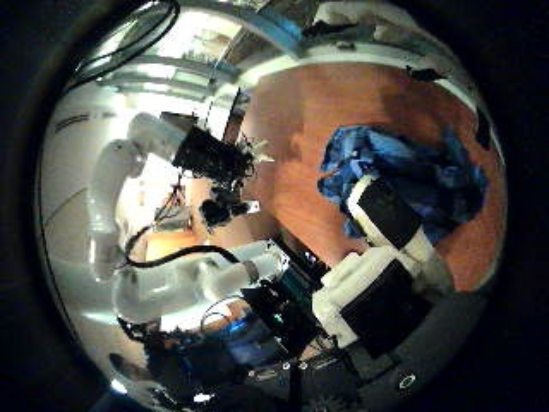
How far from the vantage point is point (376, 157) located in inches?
7.33

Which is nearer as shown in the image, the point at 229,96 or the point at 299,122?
the point at 299,122

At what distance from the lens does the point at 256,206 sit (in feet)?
1.05

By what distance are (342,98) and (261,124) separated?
1.182ft

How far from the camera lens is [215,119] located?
1078 mm

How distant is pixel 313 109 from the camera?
0.34m

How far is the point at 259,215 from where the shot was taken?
67.87 inches

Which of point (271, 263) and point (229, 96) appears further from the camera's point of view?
point (229, 96)

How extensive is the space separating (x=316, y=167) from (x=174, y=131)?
1.159ft

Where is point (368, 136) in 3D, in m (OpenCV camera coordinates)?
(0.201, -0.136, 0.206)

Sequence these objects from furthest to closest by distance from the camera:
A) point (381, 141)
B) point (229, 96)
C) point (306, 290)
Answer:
1. point (229, 96)
2. point (306, 290)
3. point (381, 141)

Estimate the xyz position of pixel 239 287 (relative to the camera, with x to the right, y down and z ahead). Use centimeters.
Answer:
(-10.4, 28.9, 38.7)

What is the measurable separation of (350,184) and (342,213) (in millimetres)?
79

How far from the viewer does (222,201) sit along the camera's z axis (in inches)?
11.63

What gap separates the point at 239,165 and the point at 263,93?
1.731 feet

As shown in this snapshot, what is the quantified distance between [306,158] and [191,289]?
536 mm

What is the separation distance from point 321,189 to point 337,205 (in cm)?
5.7

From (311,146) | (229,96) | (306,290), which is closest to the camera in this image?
(311,146)

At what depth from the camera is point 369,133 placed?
0.20 meters

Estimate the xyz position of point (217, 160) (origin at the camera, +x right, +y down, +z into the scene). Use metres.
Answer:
(-0.101, -0.081, 0.231)

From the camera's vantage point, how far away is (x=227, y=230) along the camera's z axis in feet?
8.25

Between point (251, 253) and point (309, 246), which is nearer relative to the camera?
point (309, 246)

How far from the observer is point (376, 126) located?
8.68 inches
